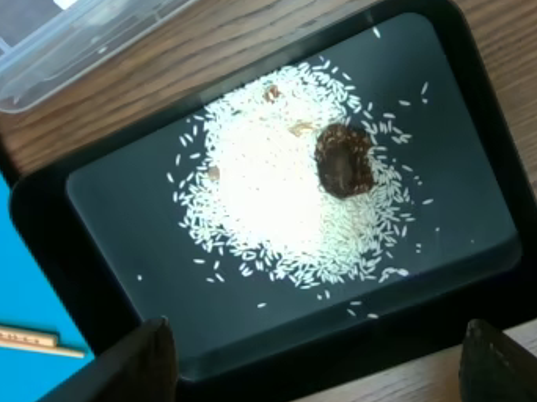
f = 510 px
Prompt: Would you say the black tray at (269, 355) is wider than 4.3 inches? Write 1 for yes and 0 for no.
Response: 1

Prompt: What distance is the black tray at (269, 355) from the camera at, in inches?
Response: Around 13.5 inches.

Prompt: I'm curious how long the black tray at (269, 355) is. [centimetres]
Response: I'd guess 28.1 centimetres.

